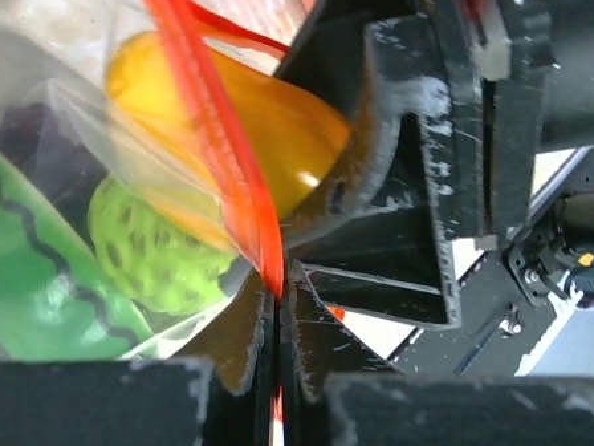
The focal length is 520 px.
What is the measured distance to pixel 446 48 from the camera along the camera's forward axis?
88mm

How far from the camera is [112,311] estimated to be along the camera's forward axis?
224 millimetres

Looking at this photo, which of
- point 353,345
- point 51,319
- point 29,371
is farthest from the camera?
point 51,319

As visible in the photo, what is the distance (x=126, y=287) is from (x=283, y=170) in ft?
0.340

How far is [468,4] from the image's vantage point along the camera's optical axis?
9.9cm

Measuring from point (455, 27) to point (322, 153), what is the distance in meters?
0.076

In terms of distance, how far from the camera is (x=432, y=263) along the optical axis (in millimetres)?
150

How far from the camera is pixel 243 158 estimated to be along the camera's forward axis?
13.6cm

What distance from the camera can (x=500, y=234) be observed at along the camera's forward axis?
147 mm

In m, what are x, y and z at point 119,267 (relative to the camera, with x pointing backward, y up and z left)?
(-0.219, -0.019, 0.076)

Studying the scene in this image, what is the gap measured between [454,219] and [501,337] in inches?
17.09

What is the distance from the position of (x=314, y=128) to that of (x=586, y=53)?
0.253 ft

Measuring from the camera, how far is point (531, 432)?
0.109 feet

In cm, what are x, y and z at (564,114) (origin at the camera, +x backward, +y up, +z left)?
(-12.8, 2.7, -6.6)

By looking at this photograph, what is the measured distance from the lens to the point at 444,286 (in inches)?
5.83

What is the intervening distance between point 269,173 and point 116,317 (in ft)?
0.374

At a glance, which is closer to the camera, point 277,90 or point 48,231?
point 277,90

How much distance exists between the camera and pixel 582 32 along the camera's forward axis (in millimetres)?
119

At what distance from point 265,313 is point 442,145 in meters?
0.048

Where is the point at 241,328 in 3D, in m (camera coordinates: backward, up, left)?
(-0.095, -0.019, 0.010)

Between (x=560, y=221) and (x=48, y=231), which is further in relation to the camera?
(x=560, y=221)

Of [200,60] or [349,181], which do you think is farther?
[200,60]

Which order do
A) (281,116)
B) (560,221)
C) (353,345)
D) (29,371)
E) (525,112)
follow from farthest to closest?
(560,221), (281,116), (525,112), (353,345), (29,371)
